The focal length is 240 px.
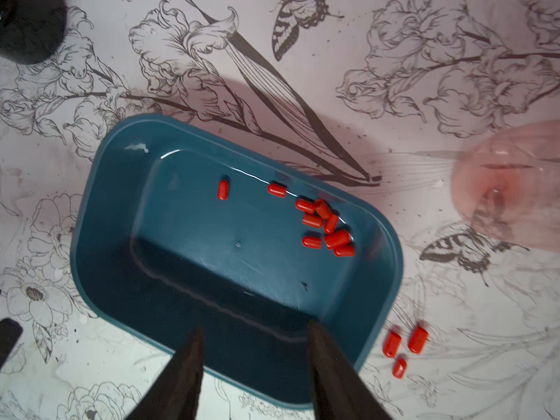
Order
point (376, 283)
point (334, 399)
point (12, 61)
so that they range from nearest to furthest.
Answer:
point (334, 399) → point (376, 283) → point (12, 61)

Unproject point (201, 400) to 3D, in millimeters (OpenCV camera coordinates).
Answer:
(-91, 203, 265)

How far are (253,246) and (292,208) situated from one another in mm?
53

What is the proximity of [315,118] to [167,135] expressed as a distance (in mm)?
138

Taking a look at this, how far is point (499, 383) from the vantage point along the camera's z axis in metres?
0.26

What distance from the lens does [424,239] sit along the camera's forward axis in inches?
9.46

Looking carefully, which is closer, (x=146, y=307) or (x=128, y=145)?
(x=128, y=145)

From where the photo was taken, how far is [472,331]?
0.822 ft

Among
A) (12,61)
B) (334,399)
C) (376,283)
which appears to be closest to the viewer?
(334,399)

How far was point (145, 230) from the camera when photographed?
0.24 m

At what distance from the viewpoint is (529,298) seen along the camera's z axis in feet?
0.81

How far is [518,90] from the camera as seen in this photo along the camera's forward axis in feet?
0.74

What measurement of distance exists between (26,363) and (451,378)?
0.48 m

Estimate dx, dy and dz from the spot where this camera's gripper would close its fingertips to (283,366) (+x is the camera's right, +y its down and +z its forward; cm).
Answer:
(1.1, 8.4, 12.4)

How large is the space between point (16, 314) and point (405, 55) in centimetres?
49.8

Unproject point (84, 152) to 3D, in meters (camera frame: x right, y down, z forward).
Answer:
(-0.210, -0.058, 0.232)

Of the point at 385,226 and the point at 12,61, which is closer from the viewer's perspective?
the point at 385,226

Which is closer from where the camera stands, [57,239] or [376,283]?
[376,283]

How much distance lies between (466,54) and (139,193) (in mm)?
324

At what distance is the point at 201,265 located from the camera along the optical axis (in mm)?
242

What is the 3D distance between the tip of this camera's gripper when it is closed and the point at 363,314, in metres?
0.13

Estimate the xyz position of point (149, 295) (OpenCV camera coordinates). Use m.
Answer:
(-0.127, 0.077, 0.219)

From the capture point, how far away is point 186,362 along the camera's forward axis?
0.07 metres

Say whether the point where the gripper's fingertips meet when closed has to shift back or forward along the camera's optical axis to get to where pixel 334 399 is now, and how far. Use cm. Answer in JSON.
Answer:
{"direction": "back", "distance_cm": 2.4}

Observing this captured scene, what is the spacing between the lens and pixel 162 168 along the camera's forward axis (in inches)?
9.04

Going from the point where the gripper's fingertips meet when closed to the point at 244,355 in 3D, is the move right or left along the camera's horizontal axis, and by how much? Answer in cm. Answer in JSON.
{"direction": "left", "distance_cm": 2.4}

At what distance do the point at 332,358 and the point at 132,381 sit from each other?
302 millimetres
